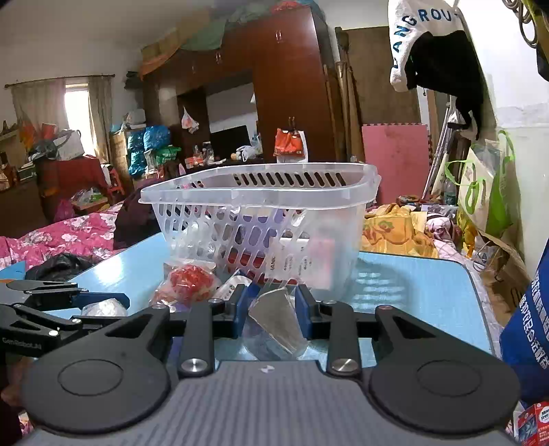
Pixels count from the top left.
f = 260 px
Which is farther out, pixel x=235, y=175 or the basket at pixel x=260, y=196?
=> pixel x=235, y=175
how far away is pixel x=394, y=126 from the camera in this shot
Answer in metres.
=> roughly 2.330 metres
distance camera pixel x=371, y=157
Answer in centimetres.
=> roughly 254.5 centimetres
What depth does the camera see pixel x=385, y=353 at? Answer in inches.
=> roughly 2.6 inches
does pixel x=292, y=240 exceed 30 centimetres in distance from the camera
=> no
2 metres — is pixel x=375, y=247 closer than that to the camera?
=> yes
